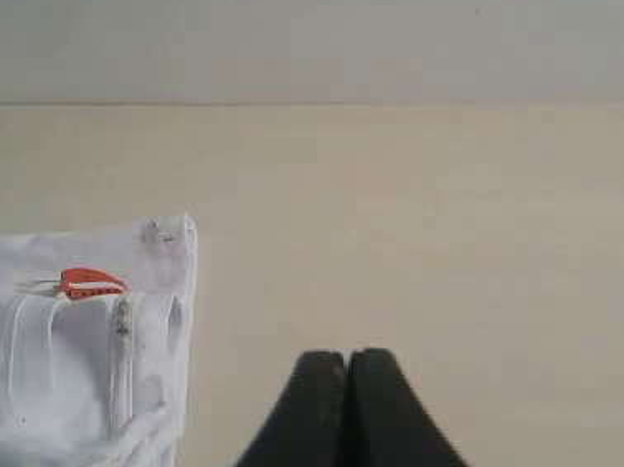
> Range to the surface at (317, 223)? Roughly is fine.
21 inches
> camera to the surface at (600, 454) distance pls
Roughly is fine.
14 inches
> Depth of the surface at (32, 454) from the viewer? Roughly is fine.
14 inches
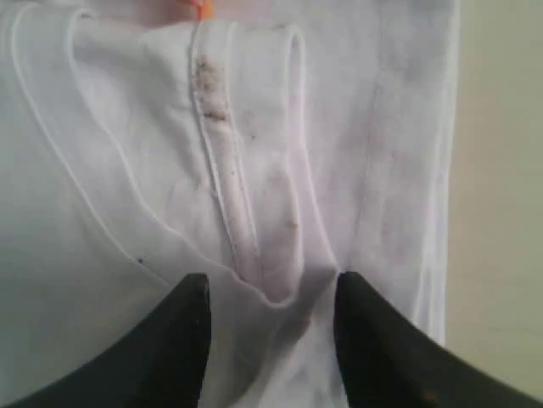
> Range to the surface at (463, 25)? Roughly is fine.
5 inches
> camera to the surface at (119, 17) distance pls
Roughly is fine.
5 inches
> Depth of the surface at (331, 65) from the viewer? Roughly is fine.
5 inches
